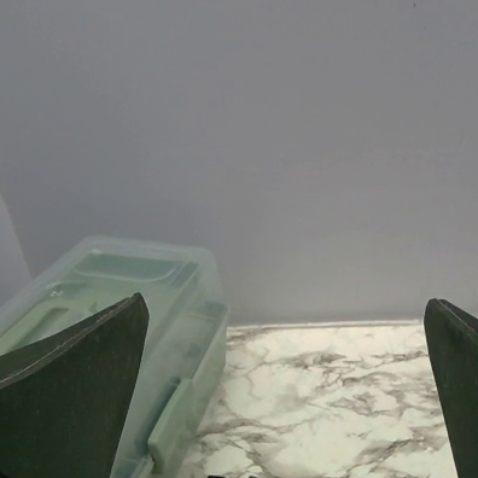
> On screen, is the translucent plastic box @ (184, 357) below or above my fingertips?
below
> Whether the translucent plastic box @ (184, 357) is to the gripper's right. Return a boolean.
false
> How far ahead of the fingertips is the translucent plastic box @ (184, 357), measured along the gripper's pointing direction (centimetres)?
17
